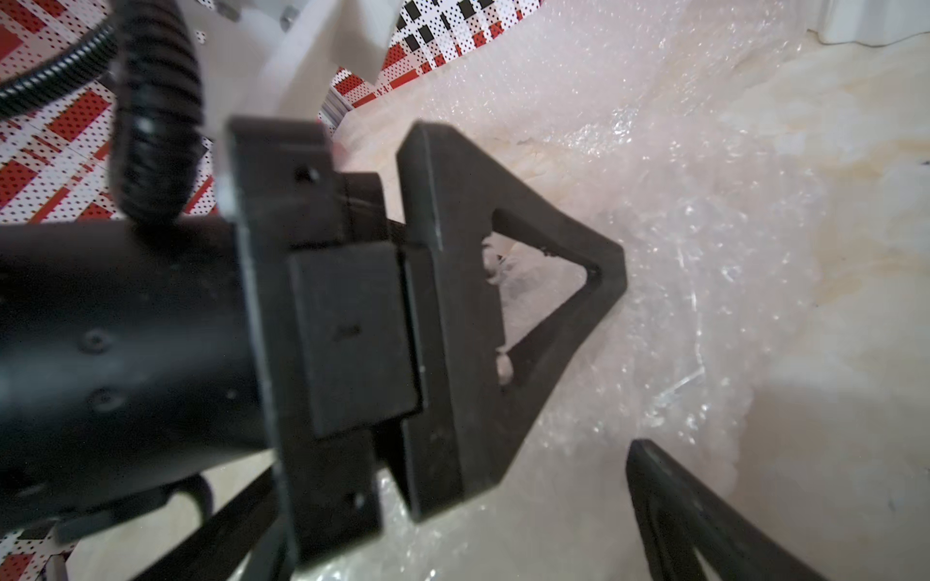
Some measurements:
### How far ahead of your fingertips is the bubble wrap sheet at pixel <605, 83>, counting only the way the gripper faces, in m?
0.266 meters

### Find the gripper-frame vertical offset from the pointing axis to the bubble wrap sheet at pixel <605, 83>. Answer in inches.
4.3 inches up

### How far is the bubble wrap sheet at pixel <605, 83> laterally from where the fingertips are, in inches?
4.6 inches right

